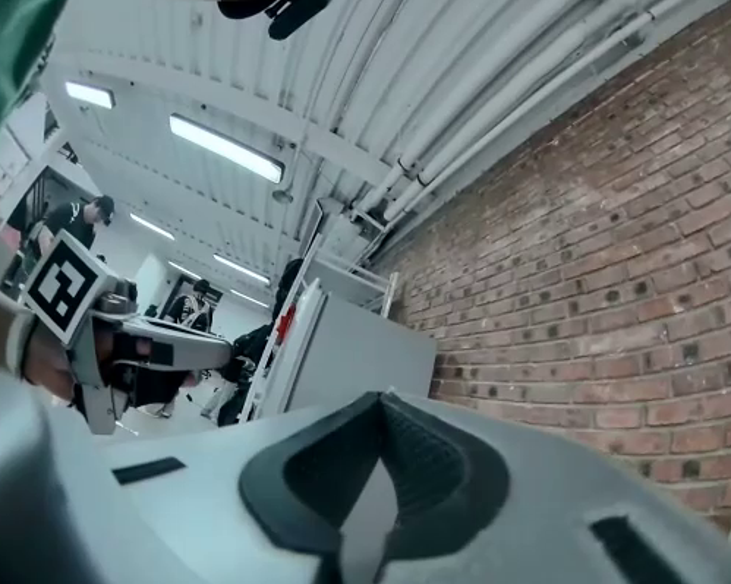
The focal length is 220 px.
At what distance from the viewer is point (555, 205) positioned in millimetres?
627

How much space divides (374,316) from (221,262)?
4606mm

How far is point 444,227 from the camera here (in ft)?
4.425

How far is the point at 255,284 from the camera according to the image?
414.5cm

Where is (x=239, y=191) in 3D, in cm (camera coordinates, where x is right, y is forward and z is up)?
(-170.3, 261.0, 133.7)

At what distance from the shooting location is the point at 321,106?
137.9cm

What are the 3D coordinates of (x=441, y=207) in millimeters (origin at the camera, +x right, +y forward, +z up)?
(555, 1501, 625)

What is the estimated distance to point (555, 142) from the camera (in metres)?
0.676

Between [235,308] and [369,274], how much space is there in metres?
3.901

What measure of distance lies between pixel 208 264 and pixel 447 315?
5031 millimetres

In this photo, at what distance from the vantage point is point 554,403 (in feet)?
1.419

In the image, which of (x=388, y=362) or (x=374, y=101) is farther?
(x=374, y=101)

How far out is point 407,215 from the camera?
1.994 metres

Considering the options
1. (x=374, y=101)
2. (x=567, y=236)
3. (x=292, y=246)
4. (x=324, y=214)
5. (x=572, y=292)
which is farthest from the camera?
(x=292, y=246)

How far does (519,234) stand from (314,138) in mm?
1638

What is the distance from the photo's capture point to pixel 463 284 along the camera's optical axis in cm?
97.4

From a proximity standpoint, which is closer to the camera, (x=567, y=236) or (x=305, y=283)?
(x=567, y=236)

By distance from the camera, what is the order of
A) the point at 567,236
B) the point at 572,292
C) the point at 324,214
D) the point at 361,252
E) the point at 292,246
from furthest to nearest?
the point at 292,246
the point at 361,252
the point at 324,214
the point at 567,236
the point at 572,292

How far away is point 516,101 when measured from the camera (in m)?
0.722

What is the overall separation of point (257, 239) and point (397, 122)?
118.71 inches

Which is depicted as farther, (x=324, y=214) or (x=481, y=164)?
(x=324, y=214)

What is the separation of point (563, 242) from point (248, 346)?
1467 mm

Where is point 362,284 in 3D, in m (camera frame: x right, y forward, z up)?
(-0.020, 1.499, 0.050)
